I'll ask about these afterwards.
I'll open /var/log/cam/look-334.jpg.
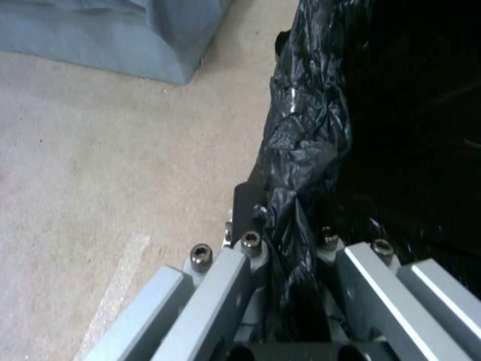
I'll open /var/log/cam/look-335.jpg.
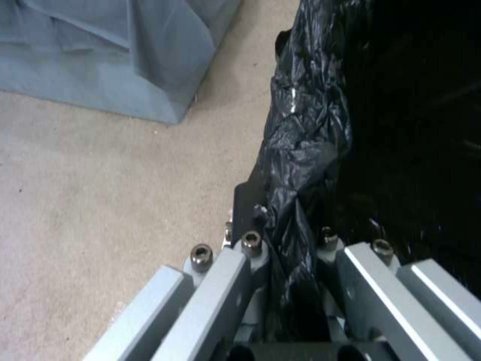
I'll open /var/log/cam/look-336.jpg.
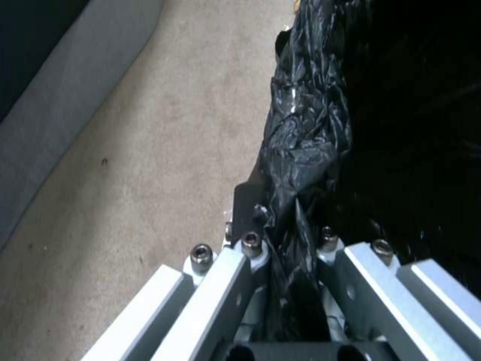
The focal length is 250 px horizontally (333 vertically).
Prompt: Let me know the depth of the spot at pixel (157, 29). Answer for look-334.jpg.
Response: 517 mm.

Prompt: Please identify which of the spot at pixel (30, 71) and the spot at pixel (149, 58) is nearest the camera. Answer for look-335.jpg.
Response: The spot at pixel (149, 58).

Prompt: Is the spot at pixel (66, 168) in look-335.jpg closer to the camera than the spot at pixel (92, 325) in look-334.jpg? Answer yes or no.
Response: No.

